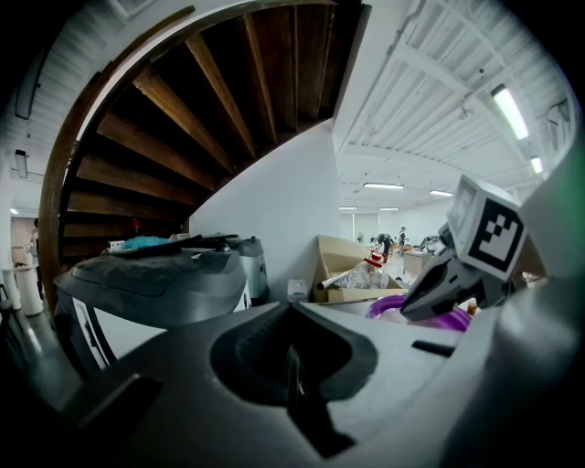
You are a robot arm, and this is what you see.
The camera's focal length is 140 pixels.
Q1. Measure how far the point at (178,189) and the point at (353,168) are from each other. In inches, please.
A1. 129.4 in

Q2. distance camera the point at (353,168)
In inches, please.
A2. 112.9 in

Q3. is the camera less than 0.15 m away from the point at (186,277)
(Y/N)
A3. N

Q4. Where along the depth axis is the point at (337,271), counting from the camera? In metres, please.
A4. 1.192 m

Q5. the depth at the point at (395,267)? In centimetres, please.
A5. 417.5 cm

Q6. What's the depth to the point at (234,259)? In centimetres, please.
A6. 39.5 cm

